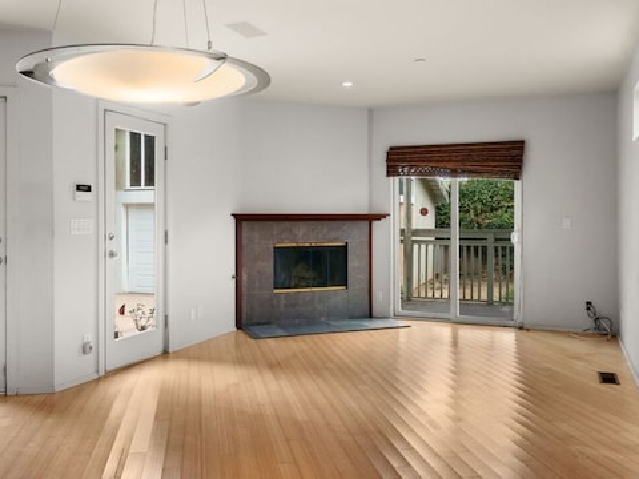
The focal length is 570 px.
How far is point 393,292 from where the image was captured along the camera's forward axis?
6.91 m

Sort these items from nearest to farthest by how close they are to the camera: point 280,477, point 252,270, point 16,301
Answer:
1. point 280,477
2. point 16,301
3. point 252,270

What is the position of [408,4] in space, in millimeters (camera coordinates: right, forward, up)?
(558, 3581, 1480)

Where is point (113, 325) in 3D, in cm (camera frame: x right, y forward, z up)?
(-163, 452, -68)

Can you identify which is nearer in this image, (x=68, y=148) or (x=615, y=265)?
(x=68, y=148)

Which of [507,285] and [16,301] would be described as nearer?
[16,301]

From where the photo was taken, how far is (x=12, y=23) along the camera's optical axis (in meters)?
3.75

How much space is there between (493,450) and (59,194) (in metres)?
3.24

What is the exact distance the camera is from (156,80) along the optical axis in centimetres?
224

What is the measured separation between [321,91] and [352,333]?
2.56 metres

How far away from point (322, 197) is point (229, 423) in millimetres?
3792

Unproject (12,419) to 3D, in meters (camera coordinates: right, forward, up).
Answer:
(-1.83, 3.41, -1.08)

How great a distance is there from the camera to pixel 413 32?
4110mm

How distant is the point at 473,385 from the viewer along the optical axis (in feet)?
13.4

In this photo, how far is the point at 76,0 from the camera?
3.45 metres

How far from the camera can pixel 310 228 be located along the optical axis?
21.5ft

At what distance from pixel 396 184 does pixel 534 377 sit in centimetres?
320

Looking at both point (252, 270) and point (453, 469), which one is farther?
point (252, 270)

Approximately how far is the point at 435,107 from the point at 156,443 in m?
5.00

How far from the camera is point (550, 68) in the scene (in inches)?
200

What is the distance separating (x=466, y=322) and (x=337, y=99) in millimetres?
2958

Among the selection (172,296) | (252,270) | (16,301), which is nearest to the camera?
(16,301)

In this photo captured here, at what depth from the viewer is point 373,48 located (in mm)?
4502
